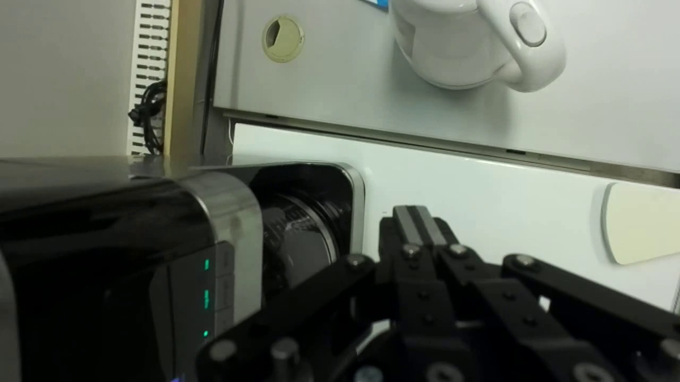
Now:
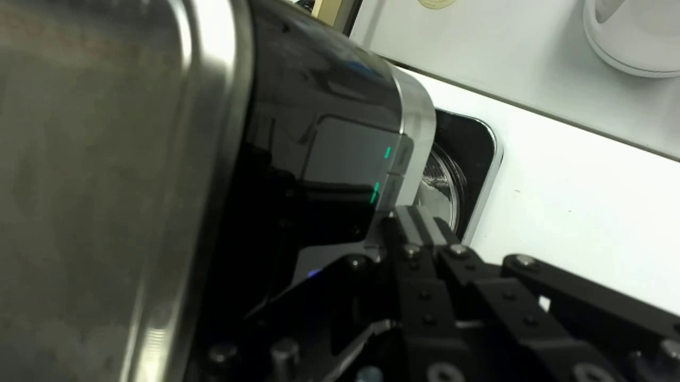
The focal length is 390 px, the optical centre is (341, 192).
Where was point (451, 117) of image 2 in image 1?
[310, 167]
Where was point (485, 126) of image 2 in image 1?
[340, 169]
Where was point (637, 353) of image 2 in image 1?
on the gripper
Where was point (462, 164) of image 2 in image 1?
[330, 204]
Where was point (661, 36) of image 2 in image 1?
[453, 63]
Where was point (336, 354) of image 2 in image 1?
on the gripper
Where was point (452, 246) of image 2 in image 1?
on the gripper
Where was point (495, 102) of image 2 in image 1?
[347, 141]
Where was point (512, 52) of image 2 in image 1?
[358, 88]
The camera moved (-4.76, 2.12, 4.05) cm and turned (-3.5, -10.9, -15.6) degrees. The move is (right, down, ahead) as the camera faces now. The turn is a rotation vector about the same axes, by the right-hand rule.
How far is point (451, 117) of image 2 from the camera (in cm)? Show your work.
Match in image 1: (310, 167)
Lens distortion: small
Corrected for the turn = (310, 167) rotated by (3.5, 10.9, 15.6) degrees = (395, 146)
Parallax in x = 395 - 451 = -56 px
Pixels from centre = 395 - 341 = 54 px
Depth = (focal length · move right - pixels from centre · move ahead) / parallax = (390 · (-4.76) - 54 · 4.05) / (-56) = (-1856.4 - 218.7) / (-56) = -2075.1 / (-56) = 37.1 cm
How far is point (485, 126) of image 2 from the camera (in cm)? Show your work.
Match in image 1: (340, 169)
Lens distortion: small
Corrected for the turn = (340, 169) rotated by (3.5, 10.9, 15.6) degrees = (424, 155)
Parallax in x = 424 - 485 = -61 px
Pixels from centre = 424 - 341 = 83 px
Depth = (focal length · move right - pixels from centre · move ahead) / parallax = (390 · (-4.76) - 83 · 4.05) / (-61) = (-1856.4 - 336.15) / (-61) = -2192.55 / (-61) = 35.9 cm
